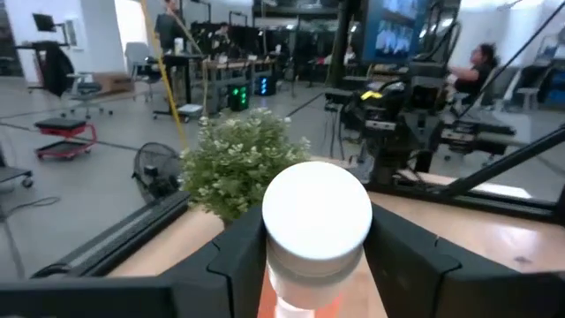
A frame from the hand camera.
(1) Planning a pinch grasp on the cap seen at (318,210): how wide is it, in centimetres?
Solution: About 3.3 cm, judging by the image.
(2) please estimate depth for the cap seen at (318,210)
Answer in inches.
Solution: Looks like 3.5 in.
